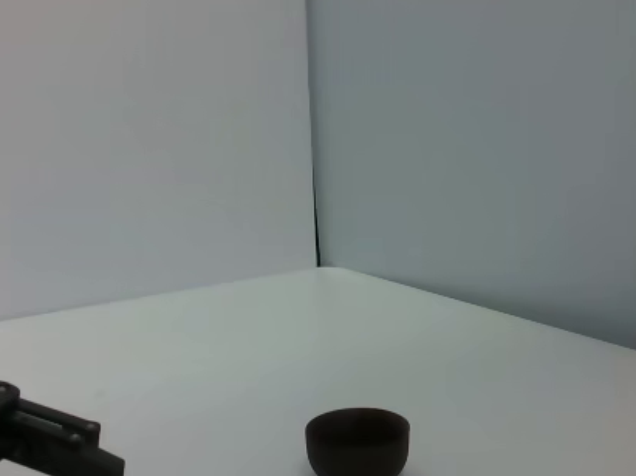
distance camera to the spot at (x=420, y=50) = 795 millimeters
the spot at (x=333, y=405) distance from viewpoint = 566 millimeters
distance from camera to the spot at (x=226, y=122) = 881 millimeters
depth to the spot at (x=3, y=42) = 763 millimeters
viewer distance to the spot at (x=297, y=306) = 801 millimeters
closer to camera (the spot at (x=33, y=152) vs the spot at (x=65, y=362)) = the spot at (x=65, y=362)
